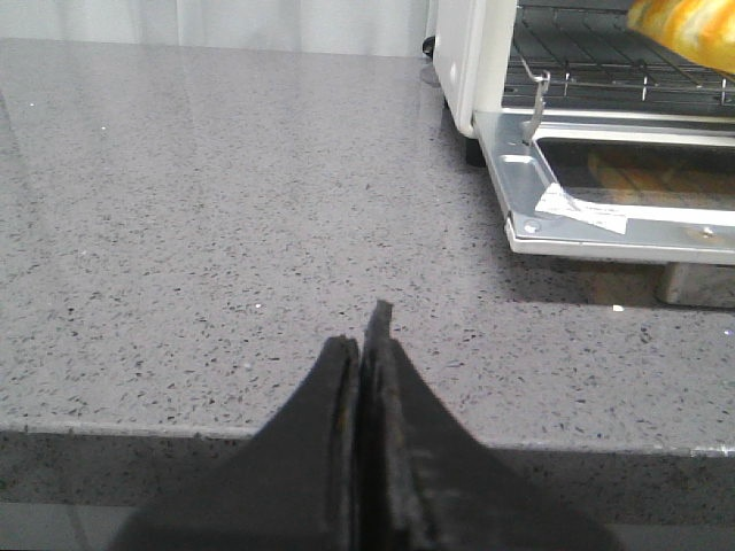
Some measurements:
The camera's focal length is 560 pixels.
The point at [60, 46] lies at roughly 27.8 inches from the camera.
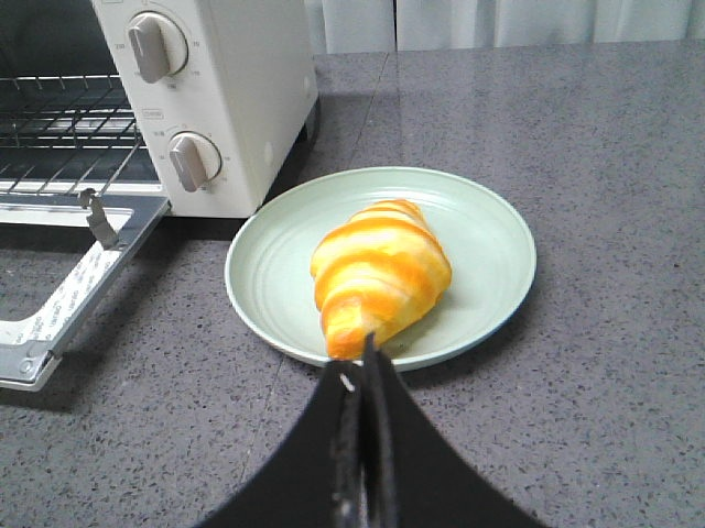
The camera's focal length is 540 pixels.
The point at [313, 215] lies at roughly 16.2 inches from the camera.
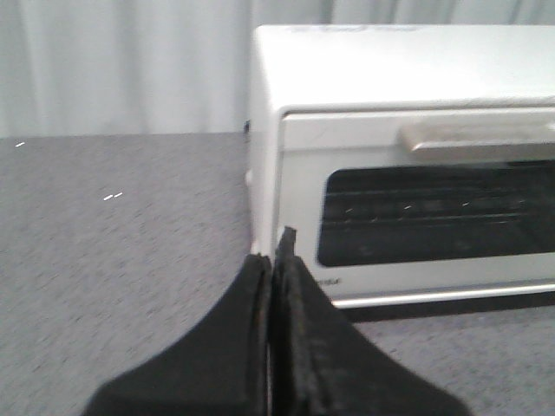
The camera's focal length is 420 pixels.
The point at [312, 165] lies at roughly 11.1 inches from the camera.
